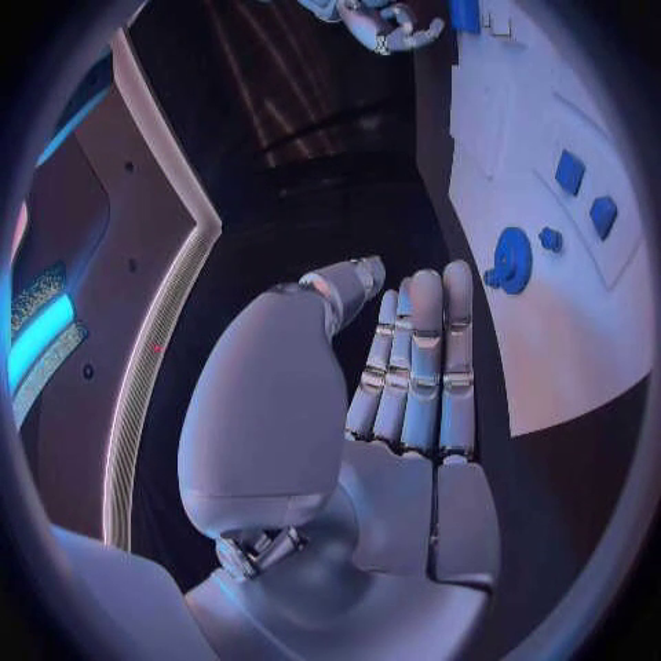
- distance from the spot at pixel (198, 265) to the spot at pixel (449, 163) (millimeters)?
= 1576
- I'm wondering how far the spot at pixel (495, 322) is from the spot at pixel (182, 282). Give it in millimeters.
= 1609
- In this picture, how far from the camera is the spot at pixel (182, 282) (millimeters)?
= 1090
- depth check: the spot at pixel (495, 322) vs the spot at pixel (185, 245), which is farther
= spot at pixel (185, 245)
